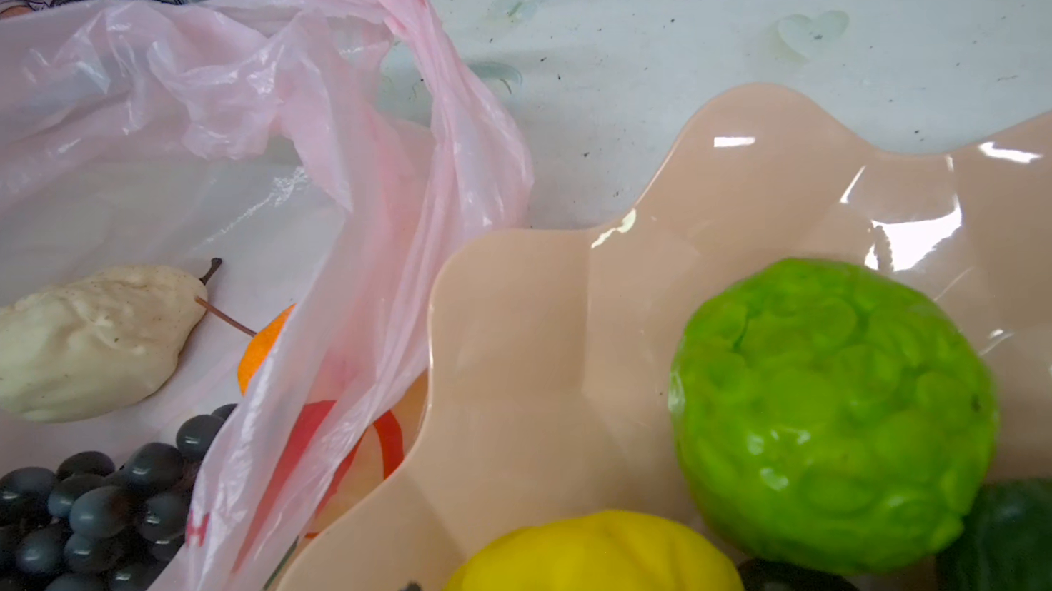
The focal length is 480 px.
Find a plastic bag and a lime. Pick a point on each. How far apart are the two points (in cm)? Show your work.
Plastic bag: pixel (112, 120), depth: about 19.3 cm
Lime: pixel (831, 399), depth: about 9.0 cm
Offset in the image plane: about 25.4 cm
Depth offset = 19.3 - 9.0 = 10.3 cm
Distance = sqrt(offset in the image plane^2 + depth offset^2) = sqrt(25.4^2 + 10.3^2) = 27.4 cm
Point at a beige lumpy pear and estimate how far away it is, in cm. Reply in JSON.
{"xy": [69, 355], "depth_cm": 22.1}
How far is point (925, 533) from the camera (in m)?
0.089
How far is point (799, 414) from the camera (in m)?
0.092
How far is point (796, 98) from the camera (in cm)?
13.3
